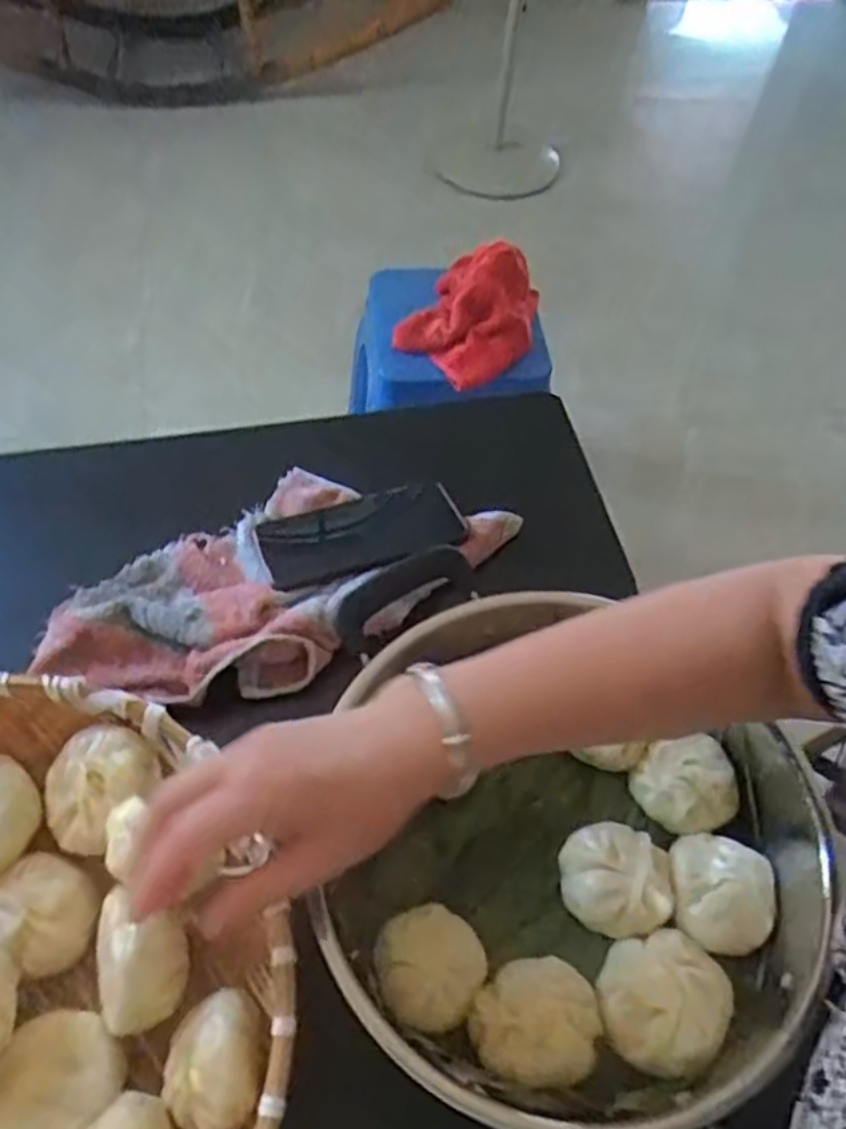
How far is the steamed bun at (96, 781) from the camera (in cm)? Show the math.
Endpoints: (136, 732), (53, 840)
True span ≈ 8.3 cm
Span in the image = √((136 − 53)² + (840 − 732)²) = 136 px
Focal length ≈ 790 px
Depth = focal length × true span ÷ span in the image = 790 × 8.3 ÷ 136 = 48.2 cm
